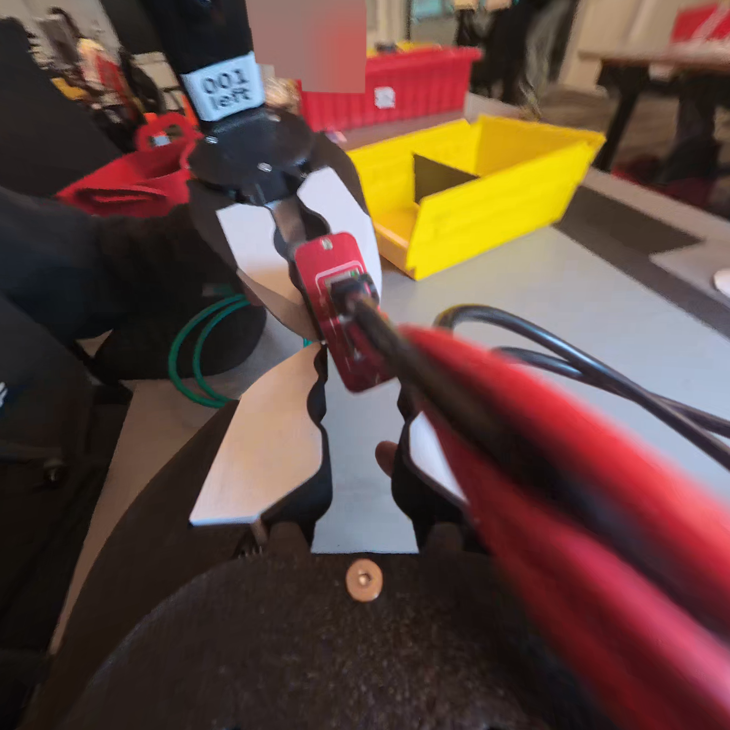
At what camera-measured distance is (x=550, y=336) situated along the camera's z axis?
122mm

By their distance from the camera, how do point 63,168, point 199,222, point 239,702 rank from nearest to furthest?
point 239,702
point 199,222
point 63,168

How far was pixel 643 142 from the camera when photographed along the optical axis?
2.608m

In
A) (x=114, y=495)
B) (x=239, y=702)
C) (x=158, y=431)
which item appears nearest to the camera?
(x=239, y=702)

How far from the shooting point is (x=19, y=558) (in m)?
0.193

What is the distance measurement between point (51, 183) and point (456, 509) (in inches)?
42.98

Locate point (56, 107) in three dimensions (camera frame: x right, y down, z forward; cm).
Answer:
(-80.4, -67.2, 79.9)

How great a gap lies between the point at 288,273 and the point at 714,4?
2429 millimetres

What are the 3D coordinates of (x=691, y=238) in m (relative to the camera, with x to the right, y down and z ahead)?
(0.418, -0.161, 0.392)

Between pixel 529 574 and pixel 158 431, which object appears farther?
pixel 158 431

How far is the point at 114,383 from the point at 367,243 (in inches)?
12.80

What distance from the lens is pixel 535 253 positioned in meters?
0.405

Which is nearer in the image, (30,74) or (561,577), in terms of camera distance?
(561,577)

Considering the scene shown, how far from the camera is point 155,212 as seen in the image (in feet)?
2.194

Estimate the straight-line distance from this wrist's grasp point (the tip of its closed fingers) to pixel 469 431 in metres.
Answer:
0.094

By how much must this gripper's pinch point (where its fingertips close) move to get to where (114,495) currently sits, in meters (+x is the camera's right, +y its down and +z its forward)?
(-0.196, 0.111, 0.095)

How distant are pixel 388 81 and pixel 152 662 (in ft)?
3.063

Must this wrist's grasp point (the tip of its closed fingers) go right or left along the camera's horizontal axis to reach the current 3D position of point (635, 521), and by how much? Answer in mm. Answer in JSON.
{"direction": "right", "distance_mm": 35}

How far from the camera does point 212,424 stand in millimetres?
85

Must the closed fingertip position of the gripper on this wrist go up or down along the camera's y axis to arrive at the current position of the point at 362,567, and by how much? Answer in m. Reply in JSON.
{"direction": "down", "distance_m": 0.043}

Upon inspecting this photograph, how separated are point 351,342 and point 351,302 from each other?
14 millimetres

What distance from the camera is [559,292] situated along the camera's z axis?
349 millimetres

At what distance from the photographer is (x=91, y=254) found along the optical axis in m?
0.321

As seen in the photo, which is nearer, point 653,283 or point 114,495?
point 114,495

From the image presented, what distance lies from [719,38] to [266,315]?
91.57 inches

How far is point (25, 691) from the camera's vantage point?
0.167 meters

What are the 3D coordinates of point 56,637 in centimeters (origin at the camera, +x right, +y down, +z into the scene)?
(-18.6, 16.3, 18.4)
